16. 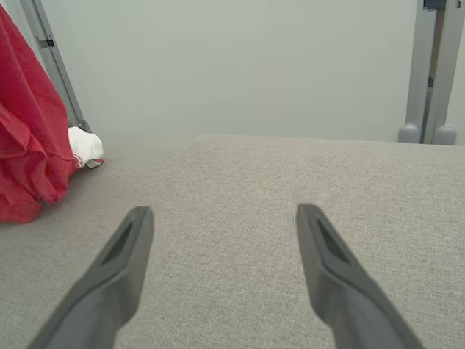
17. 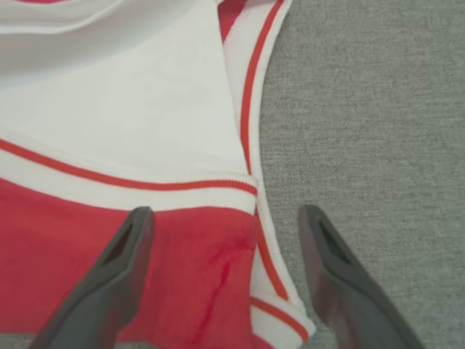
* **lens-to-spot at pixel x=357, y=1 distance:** 179 mm
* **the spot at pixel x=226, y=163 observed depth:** 136 mm
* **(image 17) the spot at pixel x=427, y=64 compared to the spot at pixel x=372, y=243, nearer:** the spot at pixel x=372, y=243
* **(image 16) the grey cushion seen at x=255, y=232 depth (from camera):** 348 mm
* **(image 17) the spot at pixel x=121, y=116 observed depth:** 145 mm
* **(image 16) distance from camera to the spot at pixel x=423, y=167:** 414 mm
